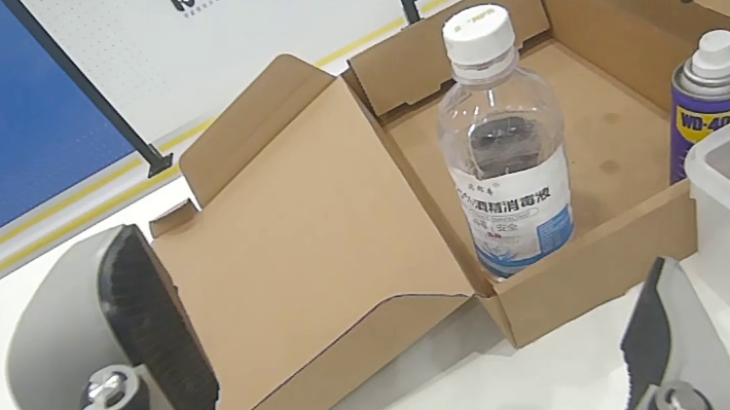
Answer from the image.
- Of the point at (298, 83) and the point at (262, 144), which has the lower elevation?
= point at (262, 144)
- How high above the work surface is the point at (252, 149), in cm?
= 4.0
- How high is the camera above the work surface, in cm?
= 28.9
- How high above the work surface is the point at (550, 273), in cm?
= 5.9
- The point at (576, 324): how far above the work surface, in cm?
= 0.0
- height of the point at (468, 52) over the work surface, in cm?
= 17.7
